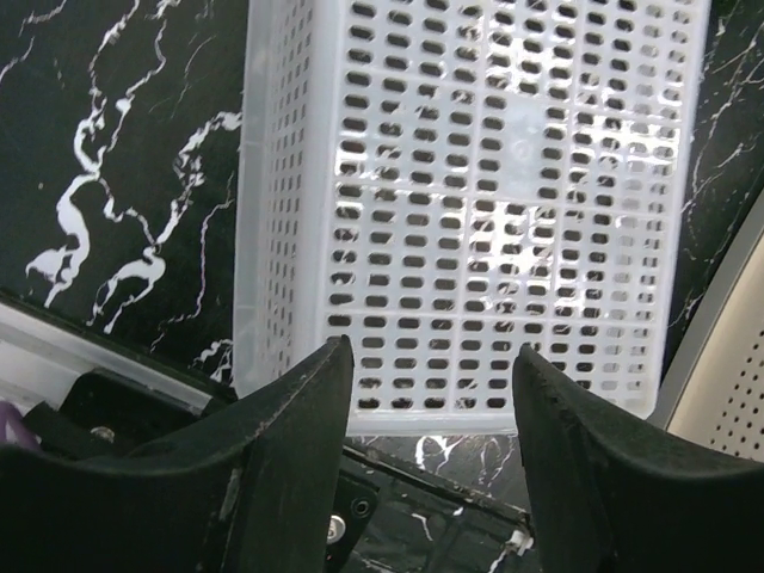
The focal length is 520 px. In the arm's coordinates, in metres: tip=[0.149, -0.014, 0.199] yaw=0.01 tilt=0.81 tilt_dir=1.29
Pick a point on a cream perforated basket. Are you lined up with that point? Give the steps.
Cream perforated basket: at (469, 125)
Where the gripper would land if lowered vertically: (380, 313)
Error right in the picture ≈ 0.043 m
Error up in the picture ≈ 0.084 m
Picture right, in the arm's axes = (cos(yaw), sin(yaw)) = (cos(0.01), sin(0.01)) = (1.000, 0.010)
Picture up, in the arm's axes = (-sin(yaw), cos(yaw)) = (-0.010, 1.000)
Move = error right × picture right + error up × picture up = 0.043 × (1.000, 0.010) + 0.084 × (-0.010, 1.000) = (0.042, 0.084) m
Target = tip + move = (0.149, -0.014) + (0.042, 0.084) = (0.191, 0.070) m
Length of the move = √(0.042² + 0.084²) = 0.094 m
Lined up (within 0.02 m)? 0.094 ≥ 0.02, so no
